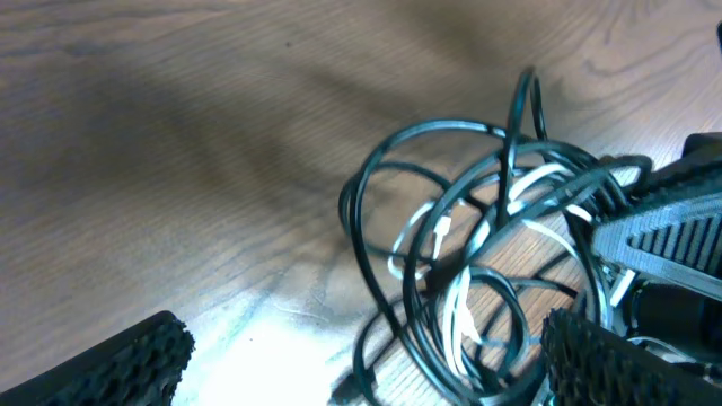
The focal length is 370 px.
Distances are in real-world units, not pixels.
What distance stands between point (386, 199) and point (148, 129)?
0.175m

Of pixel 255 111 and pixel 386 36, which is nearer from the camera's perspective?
pixel 255 111

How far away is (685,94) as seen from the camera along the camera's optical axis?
491mm

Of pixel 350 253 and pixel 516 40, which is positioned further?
pixel 516 40

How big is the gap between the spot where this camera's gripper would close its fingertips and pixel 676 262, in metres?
0.151

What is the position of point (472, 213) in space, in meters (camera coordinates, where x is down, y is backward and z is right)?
(0.009, -0.327, 0.096)

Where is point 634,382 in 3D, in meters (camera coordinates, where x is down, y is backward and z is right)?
(0.032, -0.065, 0.049)

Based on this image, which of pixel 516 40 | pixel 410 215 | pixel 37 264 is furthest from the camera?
pixel 516 40

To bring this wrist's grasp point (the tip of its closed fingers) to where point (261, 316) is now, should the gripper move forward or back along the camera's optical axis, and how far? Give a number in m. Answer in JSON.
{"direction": "forward", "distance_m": 0.155}

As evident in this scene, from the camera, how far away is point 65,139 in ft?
0.720

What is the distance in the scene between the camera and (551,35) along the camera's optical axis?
1.315 feet

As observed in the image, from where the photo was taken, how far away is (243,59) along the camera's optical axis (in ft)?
0.876

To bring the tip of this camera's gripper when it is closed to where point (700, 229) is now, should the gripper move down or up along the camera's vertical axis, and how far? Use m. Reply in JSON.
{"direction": "up", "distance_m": 0.023}

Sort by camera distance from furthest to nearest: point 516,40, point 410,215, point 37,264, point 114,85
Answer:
point 516,40, point 410,215, point 114,85, point 37,264

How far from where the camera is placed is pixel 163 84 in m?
0.244

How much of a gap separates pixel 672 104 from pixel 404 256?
0.448 meters

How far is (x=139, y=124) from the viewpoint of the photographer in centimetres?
23.6

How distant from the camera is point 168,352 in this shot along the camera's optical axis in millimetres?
88

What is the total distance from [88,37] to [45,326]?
6.97 inches

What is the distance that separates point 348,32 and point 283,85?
0.248 feet

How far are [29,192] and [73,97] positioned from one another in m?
0.062

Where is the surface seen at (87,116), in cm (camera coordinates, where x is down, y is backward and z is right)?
(-5.4, -22.5, -17.2)

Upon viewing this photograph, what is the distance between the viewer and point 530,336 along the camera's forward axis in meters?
0.328

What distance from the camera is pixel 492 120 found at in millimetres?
352

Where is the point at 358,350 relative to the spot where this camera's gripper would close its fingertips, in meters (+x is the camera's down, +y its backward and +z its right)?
(0.076, -0.177, -0.003)

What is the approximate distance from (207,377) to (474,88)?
32.2 cm

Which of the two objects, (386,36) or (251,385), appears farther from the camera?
(386,36)
